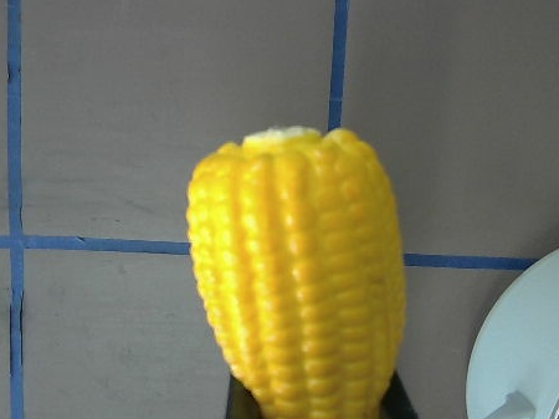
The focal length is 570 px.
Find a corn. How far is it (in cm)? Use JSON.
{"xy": [295, 238], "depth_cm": 12.4}
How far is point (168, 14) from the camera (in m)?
0.422
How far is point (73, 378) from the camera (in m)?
0.461
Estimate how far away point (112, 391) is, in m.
0.462
